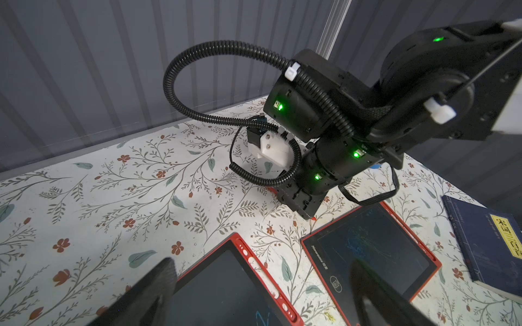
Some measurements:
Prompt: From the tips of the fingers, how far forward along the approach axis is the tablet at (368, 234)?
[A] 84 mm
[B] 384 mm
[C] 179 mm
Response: [C] 179 mm

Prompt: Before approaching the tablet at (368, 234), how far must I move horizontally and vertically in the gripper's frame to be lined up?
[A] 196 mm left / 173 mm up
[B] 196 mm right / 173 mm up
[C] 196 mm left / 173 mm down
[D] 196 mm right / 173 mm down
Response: [D] 196 mm right / 173 mm down

